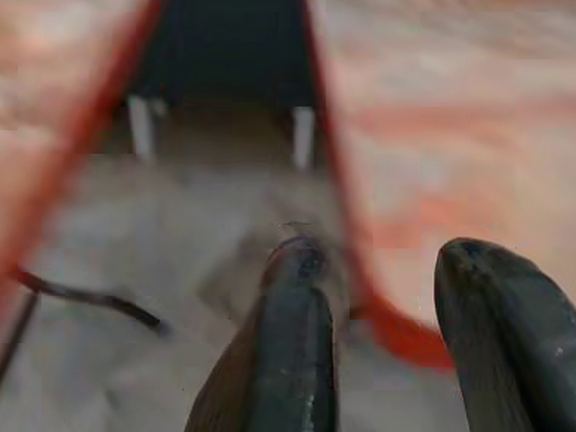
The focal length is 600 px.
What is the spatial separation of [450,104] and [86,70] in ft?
0.491

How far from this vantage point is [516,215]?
0.580 feet

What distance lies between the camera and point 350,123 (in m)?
0.221

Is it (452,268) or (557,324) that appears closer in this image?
(557,324)

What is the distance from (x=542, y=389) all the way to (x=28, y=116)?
0.198 meters

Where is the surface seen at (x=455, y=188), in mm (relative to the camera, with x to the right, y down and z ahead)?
(53, -8, 187)

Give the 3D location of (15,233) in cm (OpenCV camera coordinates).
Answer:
(-7.7, 0.5, 17.3)

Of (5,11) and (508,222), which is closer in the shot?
(508,222)

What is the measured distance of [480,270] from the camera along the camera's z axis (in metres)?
0.081

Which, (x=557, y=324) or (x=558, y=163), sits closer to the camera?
(x=557, y=324)

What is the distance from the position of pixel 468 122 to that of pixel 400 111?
0.086 feet

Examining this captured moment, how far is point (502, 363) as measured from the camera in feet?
0.216

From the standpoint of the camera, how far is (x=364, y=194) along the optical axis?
18.5cm

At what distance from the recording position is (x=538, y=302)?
70mm

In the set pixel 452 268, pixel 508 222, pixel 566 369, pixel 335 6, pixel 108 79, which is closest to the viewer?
pixel 566 369

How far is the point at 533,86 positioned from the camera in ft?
0.839

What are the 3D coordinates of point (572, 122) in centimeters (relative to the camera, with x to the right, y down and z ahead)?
(11.2, -3.7, 22.9)

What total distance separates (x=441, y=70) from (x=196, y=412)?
0.231 m

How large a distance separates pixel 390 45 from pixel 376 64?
2.8 centimetres

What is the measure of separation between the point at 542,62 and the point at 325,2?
0.126m

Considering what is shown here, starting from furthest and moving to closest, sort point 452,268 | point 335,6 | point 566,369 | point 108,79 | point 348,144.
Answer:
point 335,6, point 108,79, point 348,144, point 452,268, point 566,369

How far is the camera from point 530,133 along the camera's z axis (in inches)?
8.64

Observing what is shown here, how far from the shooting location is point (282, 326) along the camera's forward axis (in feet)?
0.231
